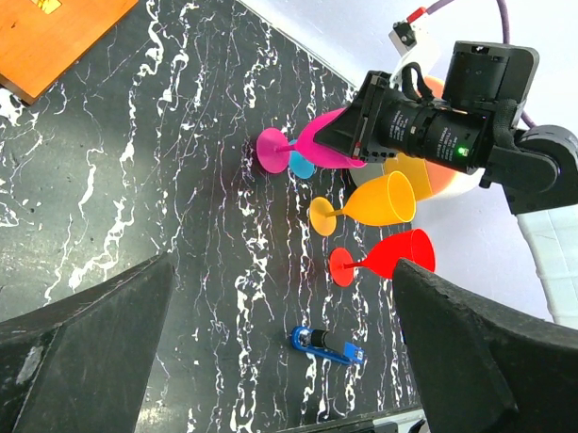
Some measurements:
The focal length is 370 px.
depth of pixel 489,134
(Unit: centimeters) The depth is 34.2 centimeters.
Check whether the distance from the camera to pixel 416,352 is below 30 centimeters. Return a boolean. True
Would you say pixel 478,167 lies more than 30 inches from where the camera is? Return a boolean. False
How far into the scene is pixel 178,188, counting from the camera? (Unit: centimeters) Pixel 178,188 sits about 49.6 centimeters away.
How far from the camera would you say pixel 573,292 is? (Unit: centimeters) 34.1 centimeters.
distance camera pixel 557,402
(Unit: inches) Maybe 2.3 inches.
